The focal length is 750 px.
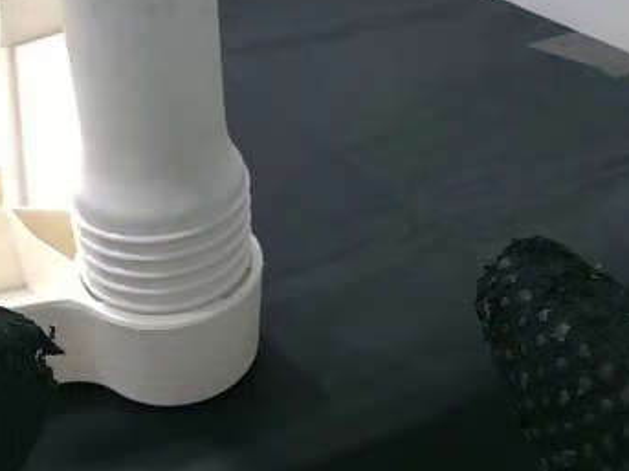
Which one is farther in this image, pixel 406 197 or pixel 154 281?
pixel 406 197

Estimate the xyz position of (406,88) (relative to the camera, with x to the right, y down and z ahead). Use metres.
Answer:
(0.045, -0.072, 0.381)

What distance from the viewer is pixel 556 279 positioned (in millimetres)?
91

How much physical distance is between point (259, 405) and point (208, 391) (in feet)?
0.051

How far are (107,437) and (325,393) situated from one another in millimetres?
62

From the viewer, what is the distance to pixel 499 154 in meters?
0.327

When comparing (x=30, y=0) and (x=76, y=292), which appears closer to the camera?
(x=76, y=292)

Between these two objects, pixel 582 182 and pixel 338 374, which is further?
pixel 582 182

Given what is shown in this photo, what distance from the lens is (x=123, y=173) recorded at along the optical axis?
16.1 cm

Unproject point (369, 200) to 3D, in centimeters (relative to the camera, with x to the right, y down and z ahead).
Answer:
(2.1, -1.3, 29.6)

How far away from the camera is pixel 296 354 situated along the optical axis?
0.734 feet

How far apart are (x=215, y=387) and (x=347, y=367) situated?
4.1 centimetres

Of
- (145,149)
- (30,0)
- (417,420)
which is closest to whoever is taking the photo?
(145,149)

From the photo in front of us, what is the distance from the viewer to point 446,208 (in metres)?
0.292

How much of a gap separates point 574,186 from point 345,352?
0.135 meters

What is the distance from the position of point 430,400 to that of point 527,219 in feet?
0.334

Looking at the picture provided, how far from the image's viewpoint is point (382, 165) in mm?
318

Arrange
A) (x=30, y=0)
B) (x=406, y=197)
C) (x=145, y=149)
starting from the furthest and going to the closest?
1. (x=30, y=0)
2. (x=406, y=197)
3. (x=145, y=149)

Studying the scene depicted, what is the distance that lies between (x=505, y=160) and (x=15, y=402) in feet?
0.883

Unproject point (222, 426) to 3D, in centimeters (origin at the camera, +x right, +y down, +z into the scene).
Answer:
(-2.5, 5.2, 20.2)

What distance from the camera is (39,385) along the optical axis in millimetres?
95

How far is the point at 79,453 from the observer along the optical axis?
19.2 centimetres

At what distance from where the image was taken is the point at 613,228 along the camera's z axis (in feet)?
0.932
